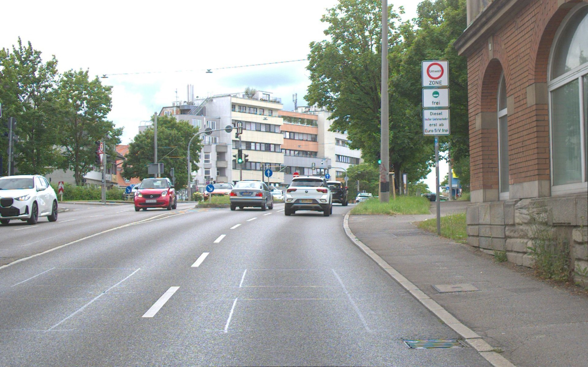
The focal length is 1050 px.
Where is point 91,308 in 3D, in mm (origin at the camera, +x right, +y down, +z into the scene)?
(-2262, 1437, 11806)

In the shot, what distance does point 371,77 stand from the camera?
184 feet

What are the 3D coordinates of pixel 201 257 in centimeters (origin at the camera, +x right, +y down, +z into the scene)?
(-162, 139, 1887)

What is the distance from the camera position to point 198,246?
70.7 ft

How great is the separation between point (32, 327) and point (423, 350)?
3894mm

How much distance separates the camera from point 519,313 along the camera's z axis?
1102cm

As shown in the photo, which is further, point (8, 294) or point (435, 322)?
point (8, 294)

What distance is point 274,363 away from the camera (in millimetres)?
8538

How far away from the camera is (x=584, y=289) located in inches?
497

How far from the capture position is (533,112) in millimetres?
15491

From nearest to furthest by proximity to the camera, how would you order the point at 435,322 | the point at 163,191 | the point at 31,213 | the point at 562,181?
1. the point at 435,322
2. the point at 562,181
3. the point at 31,213
4. the point at 163,191

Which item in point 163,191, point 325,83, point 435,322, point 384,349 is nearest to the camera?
point 384,349

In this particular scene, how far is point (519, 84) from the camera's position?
1648cm

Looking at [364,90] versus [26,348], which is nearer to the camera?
[26,348]

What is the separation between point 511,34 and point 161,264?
269 inches

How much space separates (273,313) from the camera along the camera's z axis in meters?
11.4

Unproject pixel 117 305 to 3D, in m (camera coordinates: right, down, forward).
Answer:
(-2.01, 1.44, 12.12)

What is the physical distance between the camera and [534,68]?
50.9 ft

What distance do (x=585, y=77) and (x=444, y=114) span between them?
10.0 meters

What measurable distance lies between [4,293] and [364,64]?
44.6m

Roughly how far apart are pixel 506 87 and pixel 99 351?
38.2 ft

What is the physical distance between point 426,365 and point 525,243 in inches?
313

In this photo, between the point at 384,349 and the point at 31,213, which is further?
the point at 31,213
